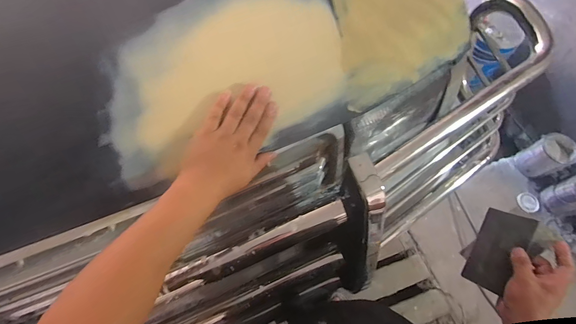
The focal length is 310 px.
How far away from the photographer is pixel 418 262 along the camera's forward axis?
1.493 meters

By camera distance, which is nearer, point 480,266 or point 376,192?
point 376,192

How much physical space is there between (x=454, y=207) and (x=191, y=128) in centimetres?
161.3

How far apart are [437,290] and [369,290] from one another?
31.5 cm

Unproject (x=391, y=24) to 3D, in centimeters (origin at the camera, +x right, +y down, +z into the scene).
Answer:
(16.6, -22.1, 49.3)

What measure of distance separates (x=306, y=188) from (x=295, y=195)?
0.028m

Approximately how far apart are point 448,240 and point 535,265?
115.3 cm

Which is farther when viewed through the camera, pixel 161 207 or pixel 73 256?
pixel 73 256

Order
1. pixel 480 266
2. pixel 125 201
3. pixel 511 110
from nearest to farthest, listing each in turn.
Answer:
pixel 125 201, pixel 480 266, pixel 511 110

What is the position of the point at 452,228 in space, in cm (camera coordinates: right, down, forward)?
(84.1, 34.3, 157.1)

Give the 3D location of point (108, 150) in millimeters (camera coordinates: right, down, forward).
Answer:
(-232, -15, 398)

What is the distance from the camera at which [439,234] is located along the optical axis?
61.03 inches

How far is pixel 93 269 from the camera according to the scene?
0.317m

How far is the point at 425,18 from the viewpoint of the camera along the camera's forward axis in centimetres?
50.8

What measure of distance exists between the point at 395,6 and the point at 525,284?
47.4 cm

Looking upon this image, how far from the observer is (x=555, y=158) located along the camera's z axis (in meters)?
1.570

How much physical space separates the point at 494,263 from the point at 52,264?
71.8 centimetres

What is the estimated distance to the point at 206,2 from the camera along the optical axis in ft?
1.478

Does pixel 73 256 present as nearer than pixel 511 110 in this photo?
Yes

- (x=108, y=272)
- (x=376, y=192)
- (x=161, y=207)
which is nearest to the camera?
(x=108, y=272)

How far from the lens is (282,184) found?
58.9 centimetres

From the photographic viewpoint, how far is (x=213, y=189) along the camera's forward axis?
388 mm

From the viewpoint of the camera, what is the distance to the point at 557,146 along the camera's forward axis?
165.2 cm
